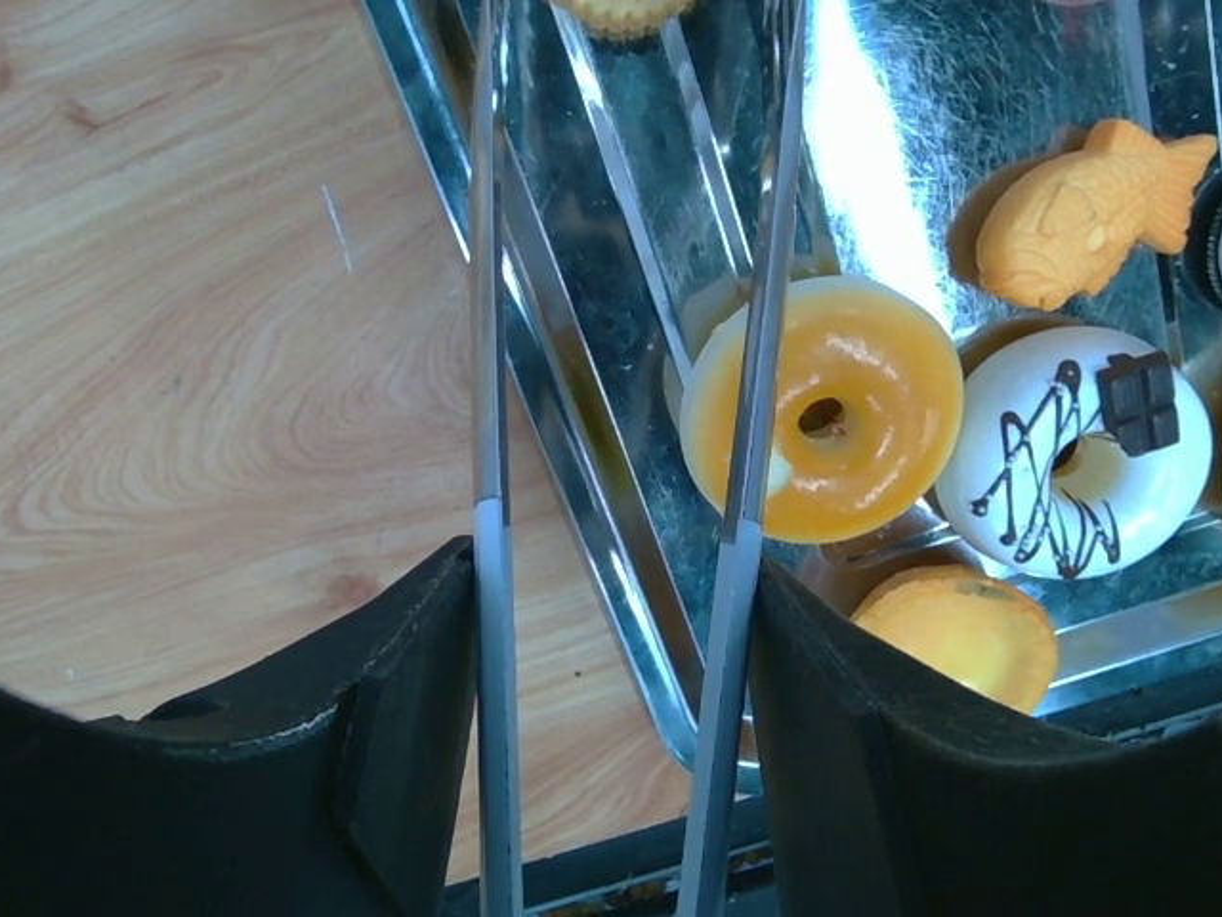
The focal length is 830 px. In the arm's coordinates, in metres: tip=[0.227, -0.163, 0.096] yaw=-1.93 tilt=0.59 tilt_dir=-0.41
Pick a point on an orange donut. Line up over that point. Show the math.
Orange donut: at (865, 381)
Where the gripper would land: (612, 448)
Offset right in the picture ≈ 0.060 m
Offset up in the picture ≈ 0.026 m
Picture right, in the arm's axes = (cos(yaw), sin(yaw)) = (cos(-1.93), sin(-1.93)) = (-0.352, -0.936)
Picture up, in the arm's axes = (-sin(yaw), cos(yaw)) = (0.936, -0.352)
Move = offset right · picture right + offset up · picture up = 0.060 · (-0.352, -0.936) + 0.026 · (0.936, -0.352) = (0.003, -0.065) m
Target = tip + move = (0.227, -0.163) + (0.003, -0.065) = (0.230, -0.228) m
Length of the move = √(0.003² + (-0.065)²) = 0.065 m
Lined up already (within 0.02 m)? 0.065 ≥ 0.02, so no
